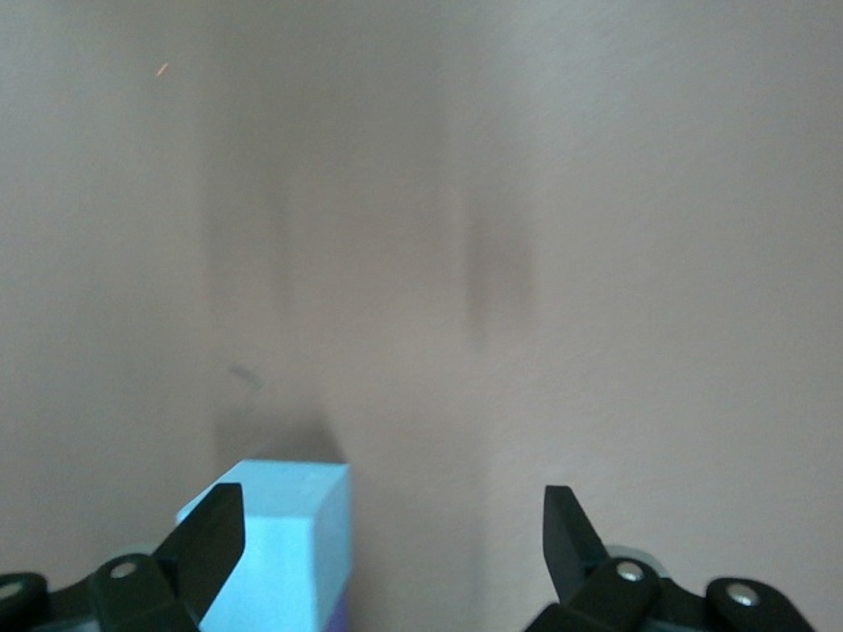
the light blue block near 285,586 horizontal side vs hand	Left
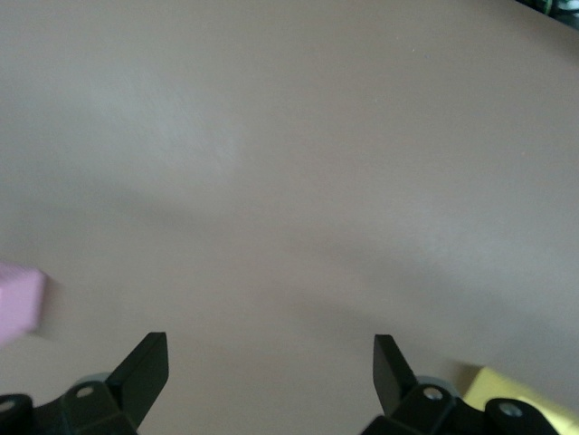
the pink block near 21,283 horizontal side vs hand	Left
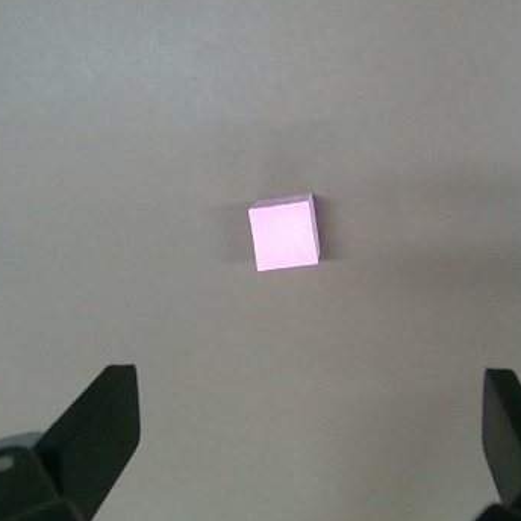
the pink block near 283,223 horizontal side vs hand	Left
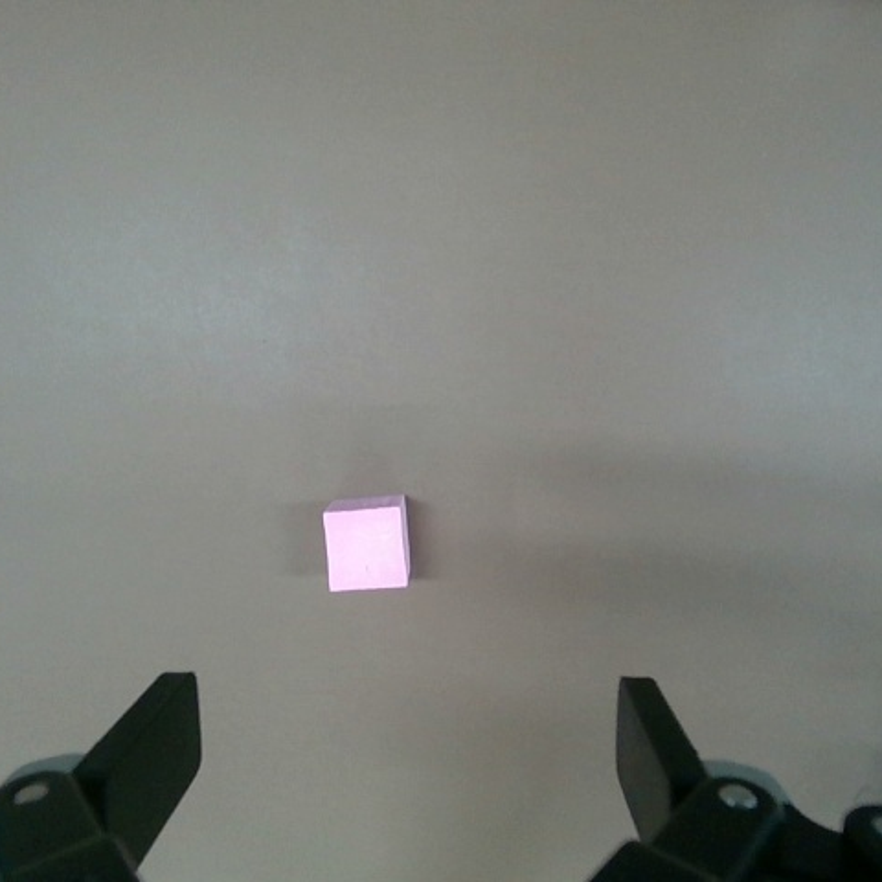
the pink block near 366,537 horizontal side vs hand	Left
